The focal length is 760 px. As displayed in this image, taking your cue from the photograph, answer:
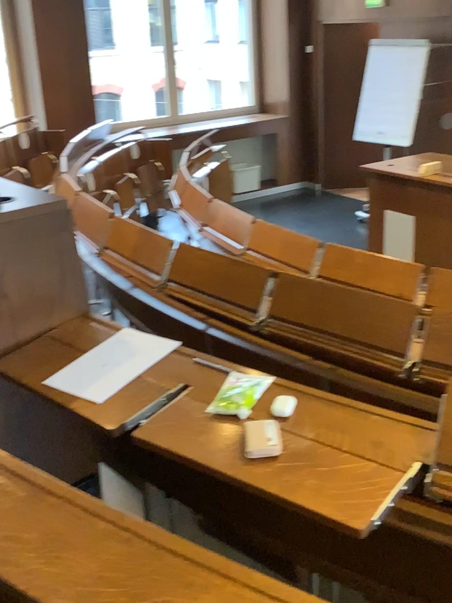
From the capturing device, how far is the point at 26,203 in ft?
7.19

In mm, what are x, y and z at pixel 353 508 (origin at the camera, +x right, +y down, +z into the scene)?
(225, 364, 1378)

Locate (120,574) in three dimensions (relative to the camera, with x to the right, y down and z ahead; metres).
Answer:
(-0.12, 0.30, 0.88)

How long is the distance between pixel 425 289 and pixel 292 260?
2.54ft

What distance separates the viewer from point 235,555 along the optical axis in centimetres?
221

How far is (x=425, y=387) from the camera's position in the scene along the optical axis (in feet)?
7.71

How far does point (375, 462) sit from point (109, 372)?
2.45ft

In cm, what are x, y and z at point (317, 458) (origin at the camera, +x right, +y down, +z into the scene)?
(18, 31, 153)

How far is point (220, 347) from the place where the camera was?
10.1ft

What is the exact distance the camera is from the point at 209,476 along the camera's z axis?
62.5 inches

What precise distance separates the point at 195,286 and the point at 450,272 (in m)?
1.08

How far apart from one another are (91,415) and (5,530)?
0.83 m

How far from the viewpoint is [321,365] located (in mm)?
2653

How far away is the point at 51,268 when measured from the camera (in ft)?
7.12

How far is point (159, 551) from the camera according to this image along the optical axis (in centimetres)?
90

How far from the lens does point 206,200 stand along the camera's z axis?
462cm
